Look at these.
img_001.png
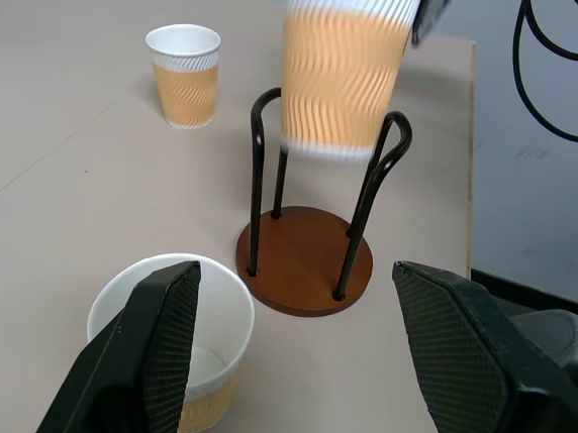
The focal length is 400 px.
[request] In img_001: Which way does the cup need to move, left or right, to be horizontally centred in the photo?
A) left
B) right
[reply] B)
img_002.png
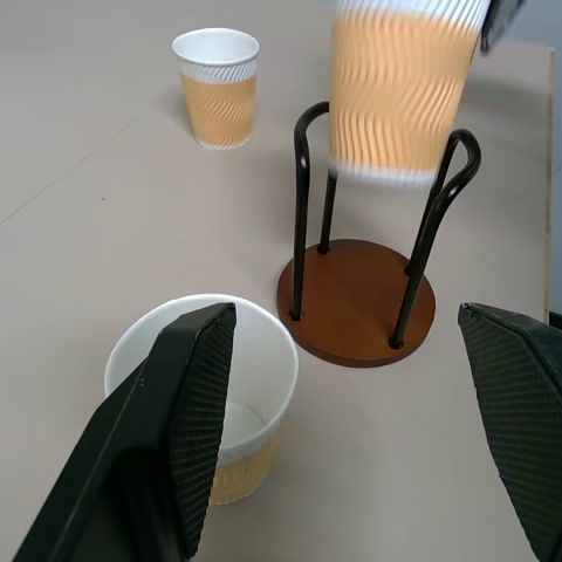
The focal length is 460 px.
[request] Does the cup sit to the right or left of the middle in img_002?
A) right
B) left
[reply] B)
